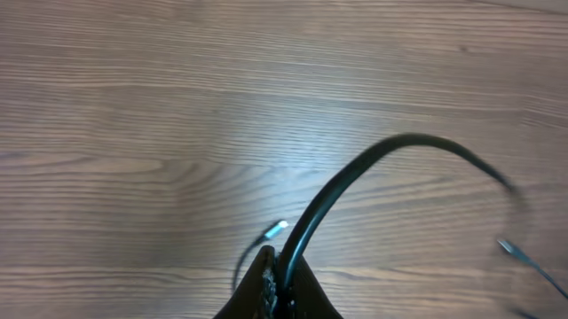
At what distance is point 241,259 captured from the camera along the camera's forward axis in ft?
1.123

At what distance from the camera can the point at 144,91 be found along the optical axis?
0.339 metres

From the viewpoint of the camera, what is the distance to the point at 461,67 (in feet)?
1.321

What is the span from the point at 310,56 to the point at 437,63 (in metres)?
0.182

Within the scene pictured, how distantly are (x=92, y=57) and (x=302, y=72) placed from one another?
0.249m

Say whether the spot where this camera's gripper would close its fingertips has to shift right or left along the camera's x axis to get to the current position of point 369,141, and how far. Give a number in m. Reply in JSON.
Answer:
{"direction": "right", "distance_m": 0.111}

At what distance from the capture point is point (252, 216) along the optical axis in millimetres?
348

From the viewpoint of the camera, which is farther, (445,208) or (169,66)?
(445,208)

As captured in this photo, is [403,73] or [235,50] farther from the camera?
[403,73]

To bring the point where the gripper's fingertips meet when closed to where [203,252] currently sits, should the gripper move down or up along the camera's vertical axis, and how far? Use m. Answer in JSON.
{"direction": "down", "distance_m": 0.074}

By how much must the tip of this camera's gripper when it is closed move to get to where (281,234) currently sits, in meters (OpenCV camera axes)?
(-0.003, 0.057, 0.255)

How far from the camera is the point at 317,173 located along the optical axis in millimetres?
363

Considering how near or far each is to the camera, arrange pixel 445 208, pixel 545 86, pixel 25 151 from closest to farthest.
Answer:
pixel 25 151 < pixel 445 208 < pixel 545 86

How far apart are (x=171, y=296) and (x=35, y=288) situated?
0.470 ft

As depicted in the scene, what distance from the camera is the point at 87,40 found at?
33.4 centimetres

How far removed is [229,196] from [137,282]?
14.1cm

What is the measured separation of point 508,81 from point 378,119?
0.211 meters

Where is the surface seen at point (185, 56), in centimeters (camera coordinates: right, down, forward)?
(-12.2, -12.6, 34.9)

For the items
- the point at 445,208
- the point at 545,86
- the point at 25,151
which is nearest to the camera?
the point at 25,151

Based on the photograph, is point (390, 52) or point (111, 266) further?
point (390, 52)

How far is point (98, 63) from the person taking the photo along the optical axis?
33.4 centimetres

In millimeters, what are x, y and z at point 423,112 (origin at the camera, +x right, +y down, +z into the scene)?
(188, -64, 389)

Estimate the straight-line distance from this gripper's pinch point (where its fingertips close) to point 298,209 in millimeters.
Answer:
263

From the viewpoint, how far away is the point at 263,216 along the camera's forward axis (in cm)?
34.9

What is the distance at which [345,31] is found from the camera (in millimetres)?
381

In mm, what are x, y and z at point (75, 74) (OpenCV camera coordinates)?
(-242, -99, 330)

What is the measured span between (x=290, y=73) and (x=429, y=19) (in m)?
0.216
